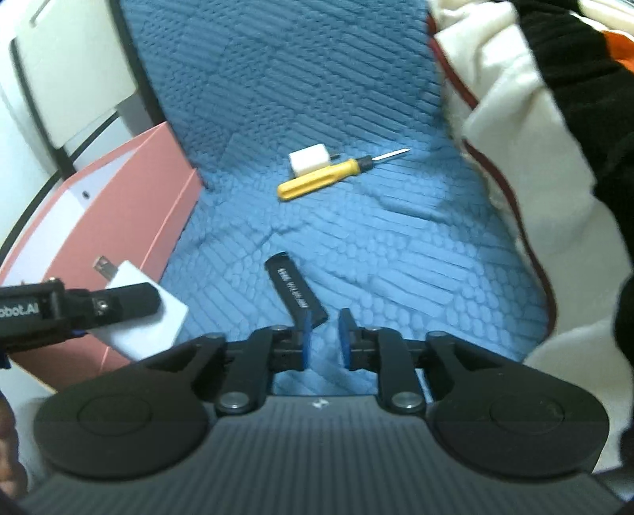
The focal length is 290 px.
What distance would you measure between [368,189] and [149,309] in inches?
9.58

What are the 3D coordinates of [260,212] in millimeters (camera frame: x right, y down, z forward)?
(-71, -41, 341)

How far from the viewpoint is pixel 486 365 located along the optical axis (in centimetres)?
6.8

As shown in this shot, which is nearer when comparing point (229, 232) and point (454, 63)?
point (454, 63)

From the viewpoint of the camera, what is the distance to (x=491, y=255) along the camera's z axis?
215 mm

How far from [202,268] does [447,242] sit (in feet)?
0.81

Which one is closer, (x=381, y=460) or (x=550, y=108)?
(x=381, y=460)

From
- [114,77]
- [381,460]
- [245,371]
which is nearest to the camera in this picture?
[381,460]

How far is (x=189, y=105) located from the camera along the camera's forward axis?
1.104ft

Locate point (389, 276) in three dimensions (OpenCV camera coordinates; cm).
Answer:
(5.5, 2.3, 23.2)

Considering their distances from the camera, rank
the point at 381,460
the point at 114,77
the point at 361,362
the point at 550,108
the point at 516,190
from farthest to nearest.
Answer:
the point at 114,77, the point at 516,190, the point at 550,108, the point at 361,362, the point at 381,460

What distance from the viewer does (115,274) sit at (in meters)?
0.14

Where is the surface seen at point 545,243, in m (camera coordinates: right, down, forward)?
(0.156, -0.002, 0.160)

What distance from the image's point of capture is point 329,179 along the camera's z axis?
336 mm

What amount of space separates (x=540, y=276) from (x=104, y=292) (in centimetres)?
27.8

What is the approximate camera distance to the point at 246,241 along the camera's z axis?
306 millimetres

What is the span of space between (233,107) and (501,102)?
1.030ft

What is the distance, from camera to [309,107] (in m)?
0.34

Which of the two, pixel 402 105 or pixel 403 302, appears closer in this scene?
pixel 403 302

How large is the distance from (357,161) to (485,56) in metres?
0.19

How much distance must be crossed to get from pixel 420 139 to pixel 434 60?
10.8cm

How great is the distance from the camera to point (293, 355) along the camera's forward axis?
0.09 m

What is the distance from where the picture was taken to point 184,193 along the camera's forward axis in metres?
0.37
